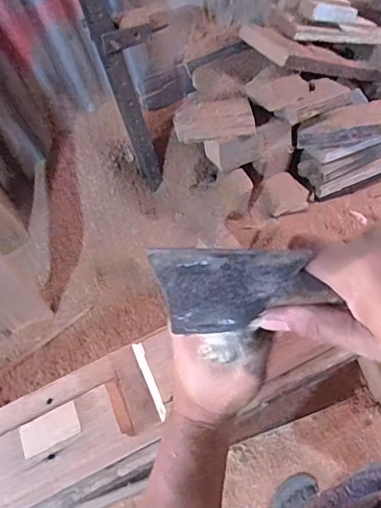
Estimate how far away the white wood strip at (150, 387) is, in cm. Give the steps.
Opposite edges: (135, 343), (164, 420)
Actual size ≈ 8.9 cm
Apparent size = sqrt((164 - 135)^2 + (420 - 343)^2) = 82 px
Focal length ≈ 460 px
Depth = focal length * actual size / apparent size = 460 * 8.9 / 82 = 49.9 cm
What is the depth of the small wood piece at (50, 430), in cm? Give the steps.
Opposite edges: (21, 444), (78, 416)
Actual size ≈ 6.7 cm
Apparent size = sqrt((78 - 21)^2 + (444 - 416)^2) = 64 px
Depth = focal length * actual size / apparent size = 460 * 6.7 / 64 = 48.2 cm
